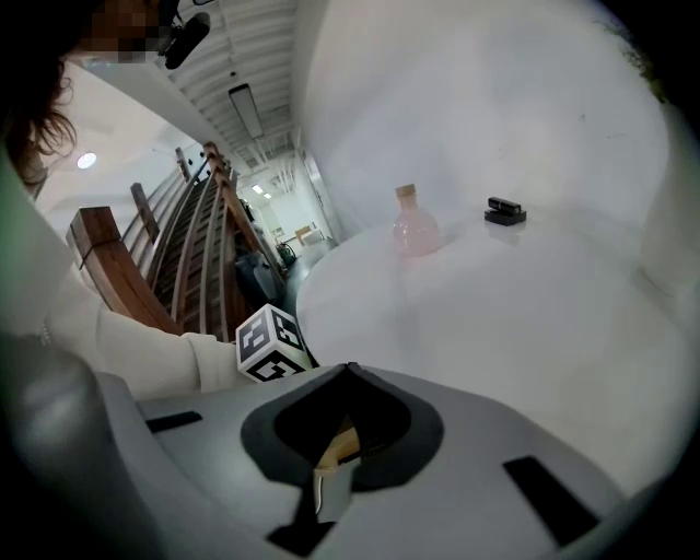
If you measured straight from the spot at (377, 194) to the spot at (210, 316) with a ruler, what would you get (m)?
1.293 m
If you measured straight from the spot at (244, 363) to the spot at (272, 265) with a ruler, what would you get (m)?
2.434 m
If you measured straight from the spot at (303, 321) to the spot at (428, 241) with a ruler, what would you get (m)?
0.214 m
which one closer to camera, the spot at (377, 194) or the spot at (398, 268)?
the spot at (398, 268)
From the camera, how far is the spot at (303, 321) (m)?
0.213 m
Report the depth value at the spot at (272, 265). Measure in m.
2.340 m
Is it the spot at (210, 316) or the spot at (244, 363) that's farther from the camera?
the spot at (210, 316)
